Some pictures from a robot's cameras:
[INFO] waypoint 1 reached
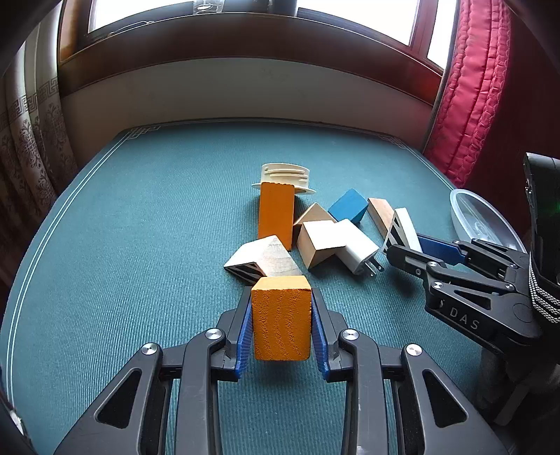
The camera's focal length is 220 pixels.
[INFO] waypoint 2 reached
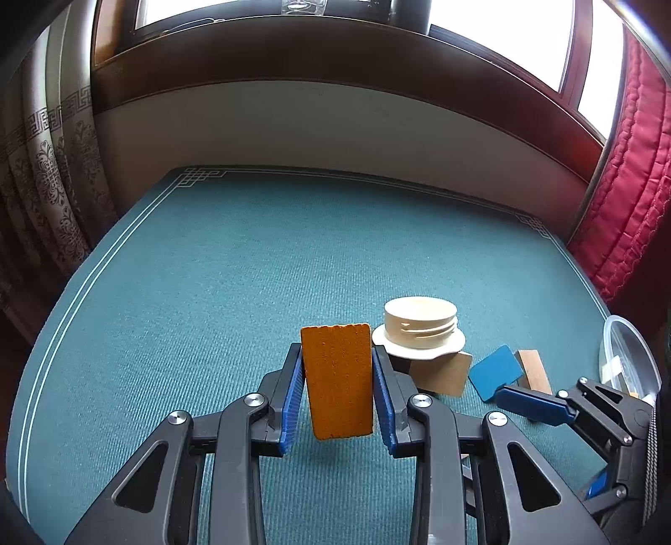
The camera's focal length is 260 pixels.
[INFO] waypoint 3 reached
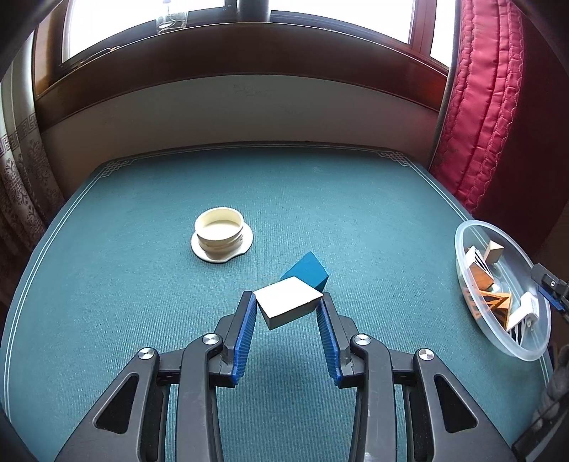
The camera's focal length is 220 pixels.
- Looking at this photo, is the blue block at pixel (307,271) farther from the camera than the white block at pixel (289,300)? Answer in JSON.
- {"estimate": true}
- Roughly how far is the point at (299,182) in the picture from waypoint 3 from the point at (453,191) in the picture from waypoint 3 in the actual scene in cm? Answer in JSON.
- {"estimate_cm": 33.6}
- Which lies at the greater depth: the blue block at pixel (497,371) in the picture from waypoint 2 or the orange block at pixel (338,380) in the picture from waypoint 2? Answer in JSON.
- {"estimate": "blue block"}
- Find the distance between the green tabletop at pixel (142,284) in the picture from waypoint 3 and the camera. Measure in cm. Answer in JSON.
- {"estimate_cm": 17.5}
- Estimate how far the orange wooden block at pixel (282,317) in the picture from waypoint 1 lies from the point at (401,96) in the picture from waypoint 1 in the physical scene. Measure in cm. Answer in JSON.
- {"estimate_cm": 65.1}
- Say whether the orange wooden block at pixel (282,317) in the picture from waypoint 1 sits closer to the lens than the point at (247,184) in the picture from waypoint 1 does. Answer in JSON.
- {"estimate": true}
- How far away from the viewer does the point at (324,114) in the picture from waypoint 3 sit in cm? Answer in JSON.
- {"estimate_cm": 40.9}
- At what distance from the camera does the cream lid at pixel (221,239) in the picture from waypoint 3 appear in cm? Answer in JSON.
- {"estimate_cm": 19.3}
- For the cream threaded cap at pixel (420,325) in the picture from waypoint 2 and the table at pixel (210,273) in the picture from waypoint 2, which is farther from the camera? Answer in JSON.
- {"estimate": "table"}
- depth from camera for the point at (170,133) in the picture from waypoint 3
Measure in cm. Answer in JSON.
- {"estimate_cm": 38.0}
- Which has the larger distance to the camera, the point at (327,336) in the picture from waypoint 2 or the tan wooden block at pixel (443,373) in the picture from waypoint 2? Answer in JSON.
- {"estimate": "tan wooden block at pixel (443,373) in the picture from waypoint 2"}
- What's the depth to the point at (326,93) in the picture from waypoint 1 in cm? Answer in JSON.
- {"estimate_cm": 44.8}
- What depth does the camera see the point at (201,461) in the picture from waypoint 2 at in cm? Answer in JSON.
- {"estimate_cm": 6.4}
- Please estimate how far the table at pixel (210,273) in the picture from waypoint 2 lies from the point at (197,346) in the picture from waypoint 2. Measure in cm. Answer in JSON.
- {"estimate_cm": 7.9}
